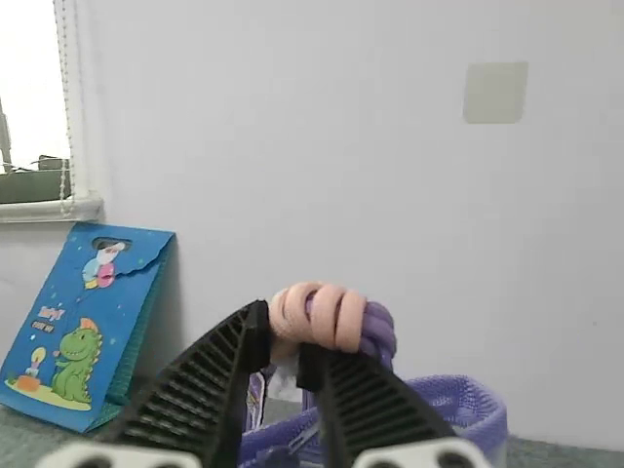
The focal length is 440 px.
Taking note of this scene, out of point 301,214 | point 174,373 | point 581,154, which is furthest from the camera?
point 301,214

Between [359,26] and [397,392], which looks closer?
[397,392]

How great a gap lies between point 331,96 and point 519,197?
0.783 feet

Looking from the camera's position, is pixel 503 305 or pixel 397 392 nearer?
pixel 397 392

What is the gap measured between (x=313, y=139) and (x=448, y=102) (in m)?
0.16

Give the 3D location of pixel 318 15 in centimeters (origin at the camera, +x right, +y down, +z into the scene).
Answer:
(-0.3, -25.5, 51.3)

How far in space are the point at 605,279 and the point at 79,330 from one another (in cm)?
62.3

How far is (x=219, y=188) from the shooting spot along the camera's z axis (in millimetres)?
582

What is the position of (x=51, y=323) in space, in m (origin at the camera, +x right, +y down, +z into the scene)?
(-0.363, 0.119, 0.594)

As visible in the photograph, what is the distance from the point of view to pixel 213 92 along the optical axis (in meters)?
0.57

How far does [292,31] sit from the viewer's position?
20.71 inches

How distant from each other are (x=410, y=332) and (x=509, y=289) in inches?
4.75

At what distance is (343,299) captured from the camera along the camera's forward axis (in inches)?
4.13

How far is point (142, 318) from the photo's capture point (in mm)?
576

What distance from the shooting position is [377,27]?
1.611 feet

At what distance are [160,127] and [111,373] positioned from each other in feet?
1.07

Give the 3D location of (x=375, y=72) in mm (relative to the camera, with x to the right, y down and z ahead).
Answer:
(62, -183, 498)

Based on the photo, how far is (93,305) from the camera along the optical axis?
0.59 metres

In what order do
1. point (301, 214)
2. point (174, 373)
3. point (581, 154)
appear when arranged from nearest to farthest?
point (174, 373)
point (581, 154)
point (301, 214)

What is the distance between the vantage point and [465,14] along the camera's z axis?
45.9 cm

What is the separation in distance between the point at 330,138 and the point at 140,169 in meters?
0.28

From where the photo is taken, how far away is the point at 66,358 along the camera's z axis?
0.57 metres

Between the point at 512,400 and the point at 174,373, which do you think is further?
the point at 512,400
